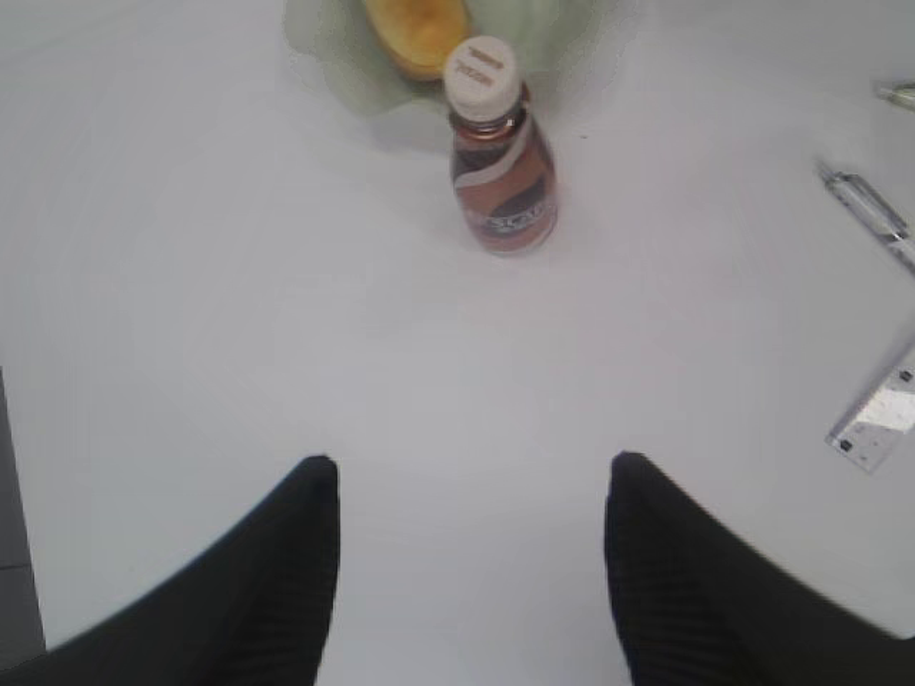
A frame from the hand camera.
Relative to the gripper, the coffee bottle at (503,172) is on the right.
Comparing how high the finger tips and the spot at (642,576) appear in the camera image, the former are higher.
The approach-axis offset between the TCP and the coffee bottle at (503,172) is 25 centimeters.
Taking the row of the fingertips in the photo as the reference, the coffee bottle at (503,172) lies above it.
